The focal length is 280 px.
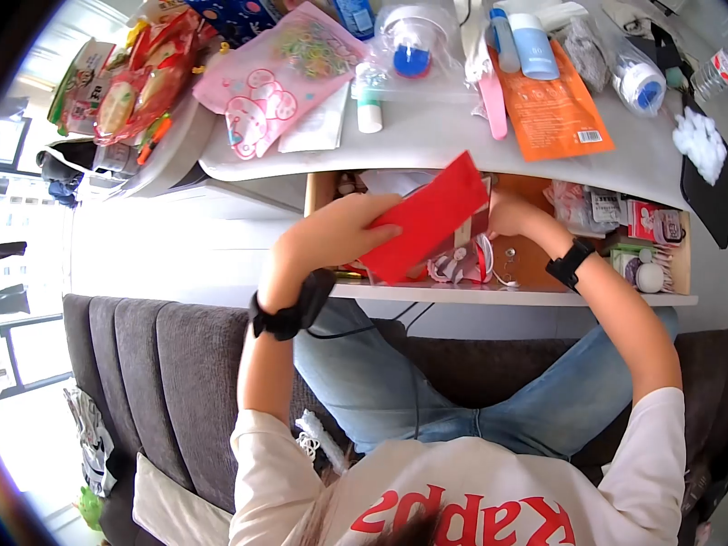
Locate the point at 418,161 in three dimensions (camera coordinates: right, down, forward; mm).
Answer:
(60, -128, 300)

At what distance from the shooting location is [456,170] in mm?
258

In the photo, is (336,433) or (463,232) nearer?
(463,232)

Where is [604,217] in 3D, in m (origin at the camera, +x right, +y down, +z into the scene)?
(0.332, -0.081, 0.278)

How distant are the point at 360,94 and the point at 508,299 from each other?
32.9 centimetres

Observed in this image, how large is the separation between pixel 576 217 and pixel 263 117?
44.9 cm

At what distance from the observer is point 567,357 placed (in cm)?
38.9

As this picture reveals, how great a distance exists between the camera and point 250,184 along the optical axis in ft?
1.910

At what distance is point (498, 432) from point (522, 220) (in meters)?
0.305

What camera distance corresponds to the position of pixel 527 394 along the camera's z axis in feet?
1.261

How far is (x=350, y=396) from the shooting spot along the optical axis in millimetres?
399

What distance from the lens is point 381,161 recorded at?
12.03 inches

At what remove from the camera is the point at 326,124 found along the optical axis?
1.009 feet

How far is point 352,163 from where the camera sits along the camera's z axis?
1.027ft

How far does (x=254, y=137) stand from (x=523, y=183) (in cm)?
39.9

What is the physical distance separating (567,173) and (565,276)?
0.126m

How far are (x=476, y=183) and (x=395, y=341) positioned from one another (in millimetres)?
353

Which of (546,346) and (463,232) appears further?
(546,346)

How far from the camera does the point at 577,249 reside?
0.219 m

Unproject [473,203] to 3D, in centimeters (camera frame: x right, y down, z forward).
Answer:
(12.4, -8.0, 29.7)
